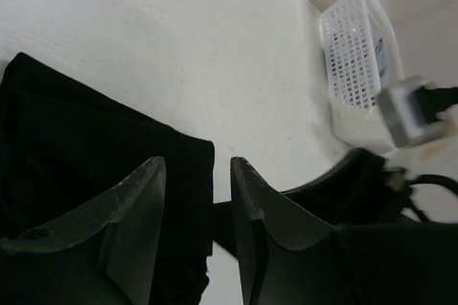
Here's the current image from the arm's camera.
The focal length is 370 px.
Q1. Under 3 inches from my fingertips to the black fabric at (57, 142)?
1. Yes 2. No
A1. 2

